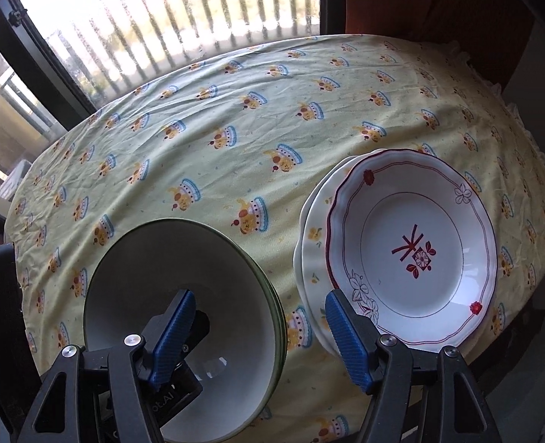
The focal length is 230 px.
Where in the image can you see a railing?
[185, 22]

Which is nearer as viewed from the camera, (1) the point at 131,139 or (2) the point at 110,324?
(2) the point at 110,324

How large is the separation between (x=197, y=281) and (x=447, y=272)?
0.209 m

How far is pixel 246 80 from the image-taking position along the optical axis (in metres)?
0.317

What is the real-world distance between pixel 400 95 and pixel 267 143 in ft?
0.787

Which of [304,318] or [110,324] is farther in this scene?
[304,318]

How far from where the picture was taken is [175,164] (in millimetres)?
261

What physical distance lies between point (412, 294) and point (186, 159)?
279 millimetres

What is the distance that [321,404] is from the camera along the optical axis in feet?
0.509

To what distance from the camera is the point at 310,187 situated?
0.231 m

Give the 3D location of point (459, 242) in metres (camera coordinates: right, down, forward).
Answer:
(0.182, 0.017, 0.171)

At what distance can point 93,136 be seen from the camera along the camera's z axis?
313 millimetres

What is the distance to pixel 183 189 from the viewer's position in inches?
9.76

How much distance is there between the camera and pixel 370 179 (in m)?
0.181

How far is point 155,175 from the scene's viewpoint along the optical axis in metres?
0.255

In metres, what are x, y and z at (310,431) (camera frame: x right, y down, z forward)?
(0.038, 0.186, 0.144)

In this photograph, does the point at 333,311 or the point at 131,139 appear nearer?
the point at 333,311

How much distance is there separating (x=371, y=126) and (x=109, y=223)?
1.136 ft
